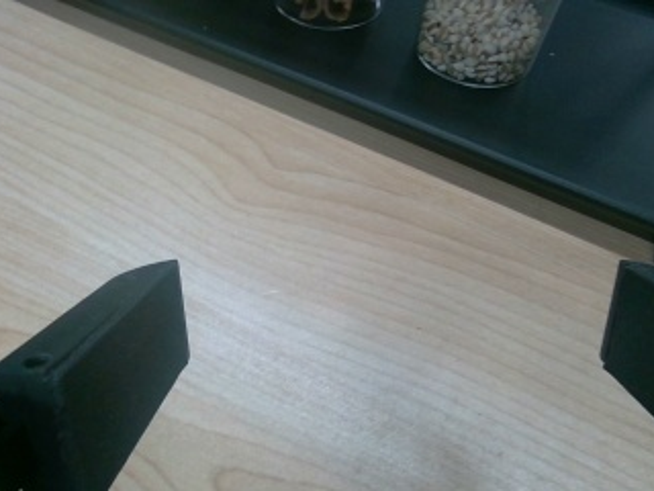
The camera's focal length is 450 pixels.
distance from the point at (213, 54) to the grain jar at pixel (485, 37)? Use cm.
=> 13.7 centimeters
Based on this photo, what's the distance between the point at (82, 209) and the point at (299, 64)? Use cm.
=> 12.4 centimeters
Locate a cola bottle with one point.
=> can't see any cola bottle
